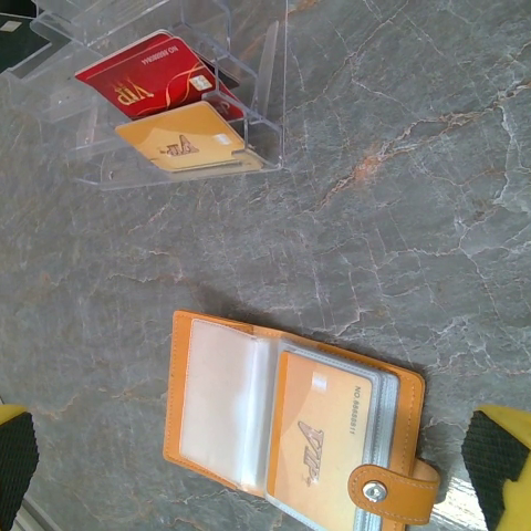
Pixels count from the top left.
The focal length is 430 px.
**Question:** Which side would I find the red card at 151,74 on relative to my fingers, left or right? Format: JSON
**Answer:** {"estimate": "left"}

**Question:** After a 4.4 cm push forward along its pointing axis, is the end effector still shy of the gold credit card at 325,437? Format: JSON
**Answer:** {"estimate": true}

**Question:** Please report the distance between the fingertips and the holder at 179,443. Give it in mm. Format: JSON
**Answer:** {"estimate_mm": 212}

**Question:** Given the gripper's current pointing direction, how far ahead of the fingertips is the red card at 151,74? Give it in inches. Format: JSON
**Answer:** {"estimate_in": 7.0}

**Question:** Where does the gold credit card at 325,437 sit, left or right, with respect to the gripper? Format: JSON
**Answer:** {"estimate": "right"}

